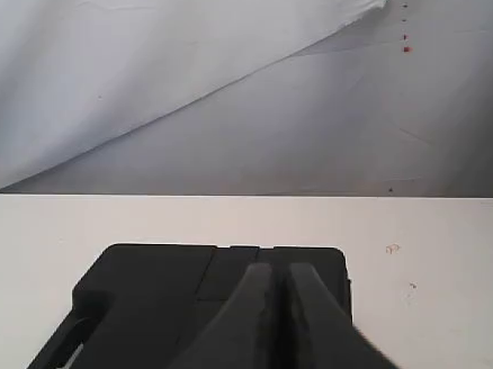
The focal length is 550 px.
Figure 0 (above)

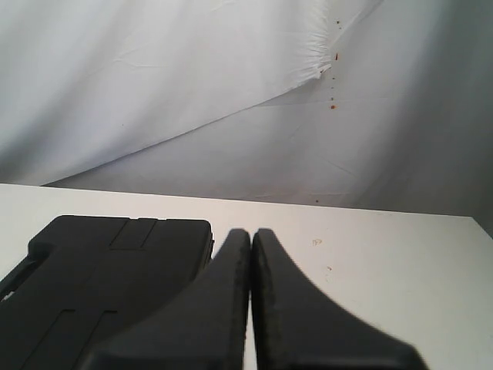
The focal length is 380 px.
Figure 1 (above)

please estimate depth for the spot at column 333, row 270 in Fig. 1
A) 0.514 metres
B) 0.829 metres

A)

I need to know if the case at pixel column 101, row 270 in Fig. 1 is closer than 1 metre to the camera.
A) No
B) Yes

B)

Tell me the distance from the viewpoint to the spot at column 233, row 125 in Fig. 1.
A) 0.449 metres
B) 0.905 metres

B)

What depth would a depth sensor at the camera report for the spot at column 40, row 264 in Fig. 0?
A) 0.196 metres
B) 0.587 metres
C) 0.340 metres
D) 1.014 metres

B)

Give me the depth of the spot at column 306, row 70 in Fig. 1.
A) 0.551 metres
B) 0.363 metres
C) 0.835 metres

C)

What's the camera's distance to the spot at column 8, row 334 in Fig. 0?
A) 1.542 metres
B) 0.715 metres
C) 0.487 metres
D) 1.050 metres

C)

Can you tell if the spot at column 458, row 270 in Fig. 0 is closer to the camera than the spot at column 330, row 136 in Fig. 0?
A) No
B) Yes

B)

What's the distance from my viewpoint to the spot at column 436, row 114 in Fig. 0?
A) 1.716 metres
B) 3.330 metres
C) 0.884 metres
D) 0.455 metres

C)

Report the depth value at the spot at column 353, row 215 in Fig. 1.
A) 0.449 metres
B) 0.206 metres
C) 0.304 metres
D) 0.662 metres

D)

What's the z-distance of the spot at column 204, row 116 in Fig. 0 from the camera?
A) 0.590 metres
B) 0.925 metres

B)

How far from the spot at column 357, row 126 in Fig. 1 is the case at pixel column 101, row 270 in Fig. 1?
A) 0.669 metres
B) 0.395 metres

A)

